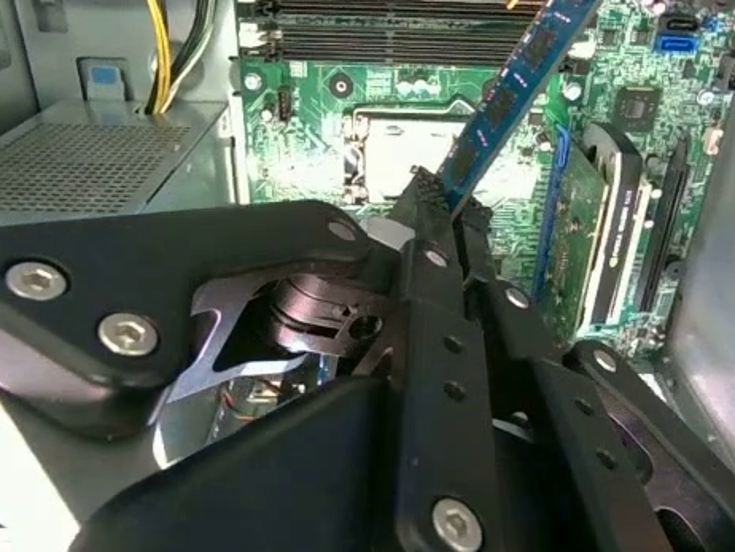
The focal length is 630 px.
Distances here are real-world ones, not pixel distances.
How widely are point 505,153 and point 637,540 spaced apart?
0.270m

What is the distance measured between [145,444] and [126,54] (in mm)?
286

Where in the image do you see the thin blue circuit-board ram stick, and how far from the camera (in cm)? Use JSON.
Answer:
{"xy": [540, 43], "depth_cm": 15.4}

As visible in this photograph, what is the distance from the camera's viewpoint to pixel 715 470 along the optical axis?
9.7 cm

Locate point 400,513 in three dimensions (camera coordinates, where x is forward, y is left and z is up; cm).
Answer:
(6.3, -0.3, -2.3)

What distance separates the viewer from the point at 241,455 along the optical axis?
0.222 feet

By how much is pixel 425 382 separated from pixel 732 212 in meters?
0.291

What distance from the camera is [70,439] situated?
7.1 cm

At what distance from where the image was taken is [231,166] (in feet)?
1.097

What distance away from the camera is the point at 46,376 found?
6.9cm

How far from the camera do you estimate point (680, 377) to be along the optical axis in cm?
36.3

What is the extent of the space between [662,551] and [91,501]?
64 millimetres

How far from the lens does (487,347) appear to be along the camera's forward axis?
0.375 ft

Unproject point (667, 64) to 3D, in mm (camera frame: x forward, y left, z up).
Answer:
(295, -144, 102)

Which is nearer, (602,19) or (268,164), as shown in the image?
(602,19)

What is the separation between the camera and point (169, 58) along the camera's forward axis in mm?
303

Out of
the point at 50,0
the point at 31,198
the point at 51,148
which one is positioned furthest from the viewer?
the point at 50,0

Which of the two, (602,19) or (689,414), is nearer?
(602,19)
